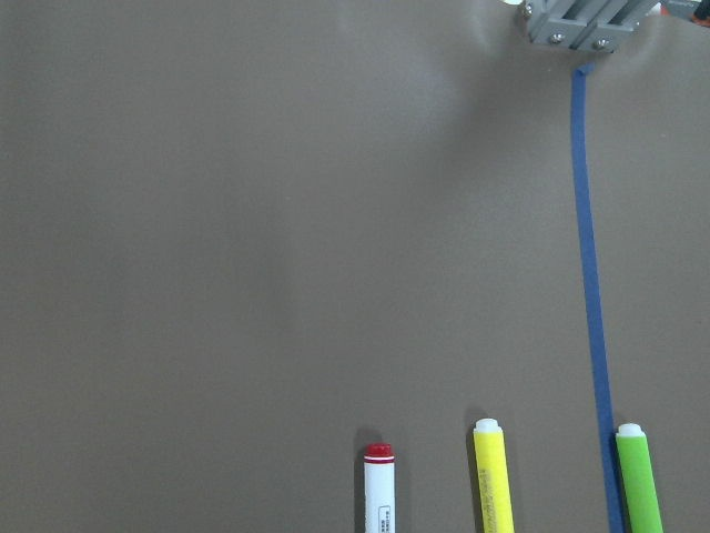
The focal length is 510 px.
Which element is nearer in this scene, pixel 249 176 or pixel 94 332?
pixel 94 332

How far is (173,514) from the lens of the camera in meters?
0.256

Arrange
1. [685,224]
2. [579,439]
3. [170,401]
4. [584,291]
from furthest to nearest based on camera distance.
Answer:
[685,224]
[584,291]
[579,439]
[170,401]

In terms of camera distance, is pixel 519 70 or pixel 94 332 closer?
pixel 94 332

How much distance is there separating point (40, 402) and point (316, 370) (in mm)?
139

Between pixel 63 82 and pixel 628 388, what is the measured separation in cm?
37.5

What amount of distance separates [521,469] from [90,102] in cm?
32.0

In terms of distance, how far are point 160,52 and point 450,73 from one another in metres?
0.180

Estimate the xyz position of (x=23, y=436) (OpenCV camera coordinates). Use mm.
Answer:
(-163, 83, 253)

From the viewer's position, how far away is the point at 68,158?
0.932ft

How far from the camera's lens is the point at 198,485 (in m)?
0.261

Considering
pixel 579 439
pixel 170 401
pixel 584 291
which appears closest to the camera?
pixel 170 401

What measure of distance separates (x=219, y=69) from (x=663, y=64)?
30.4 centimetres

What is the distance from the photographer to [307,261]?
0.293 m

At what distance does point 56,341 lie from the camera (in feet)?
0.866

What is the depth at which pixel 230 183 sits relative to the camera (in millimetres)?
296

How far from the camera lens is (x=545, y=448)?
0.292 metres

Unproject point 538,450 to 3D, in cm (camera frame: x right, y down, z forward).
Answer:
(10.4, 10.3, 29.2)

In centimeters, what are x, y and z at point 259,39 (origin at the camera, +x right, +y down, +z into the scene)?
(-5.9, -14.1, 31.7)

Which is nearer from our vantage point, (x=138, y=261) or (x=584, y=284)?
(x=138, y=261)

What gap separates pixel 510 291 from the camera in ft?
1.014

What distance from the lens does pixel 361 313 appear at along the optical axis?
292 millimetres

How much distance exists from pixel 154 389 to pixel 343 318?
10.6 centimetres
